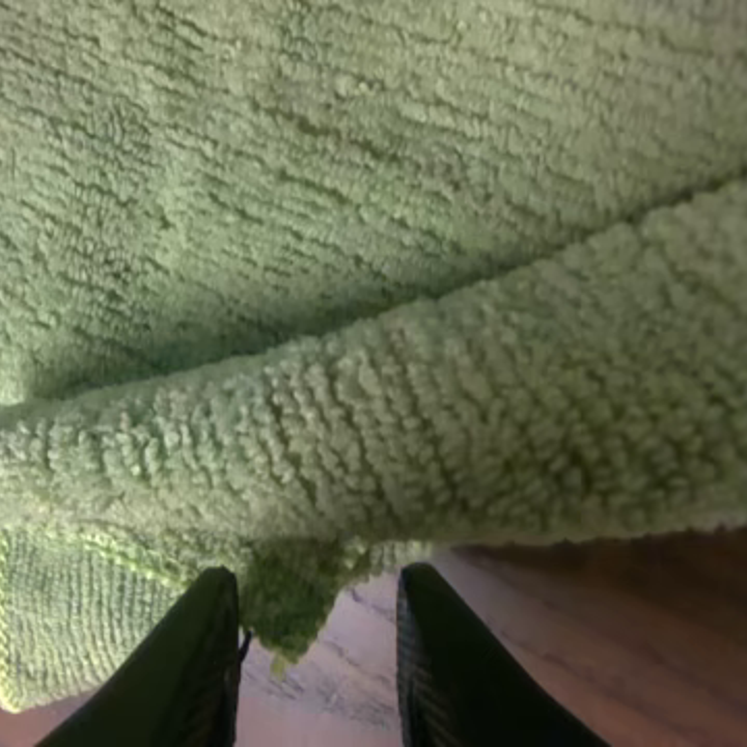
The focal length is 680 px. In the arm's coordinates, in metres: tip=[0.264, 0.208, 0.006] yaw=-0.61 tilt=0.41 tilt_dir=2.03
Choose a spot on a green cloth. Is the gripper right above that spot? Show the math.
Green cloth: pixel (285, 289)
Spot straight below the gripper: (319, 601)
Error right in the image: about -0.012 m
Error up in the image: about 0.044 m
Image right, in the arm's axes = (cos(yaw), sin(yaw)) = (cos(-0.61), sin(-0.61)) = (0.820, -0.573)
Image up, in the arm's axes = (-sin(yaw), cos(yaw)) = (0.573, 0.820)
Move = error right * image right + error up * image up = -0.012 * (0.820, -0.573) + 0.044 * (0.573, 0.820) = (0.015, 0.043) m
New position = tip + move = (0.264, 0.208) + (0.015, 0.043) = (0.279, 0.251) m
Distance to move = sqrt(0.015^2 + 0.043^2) = 0.046 m
Lined up (within 0.02 m)? 0.046 >= 0.02, so no
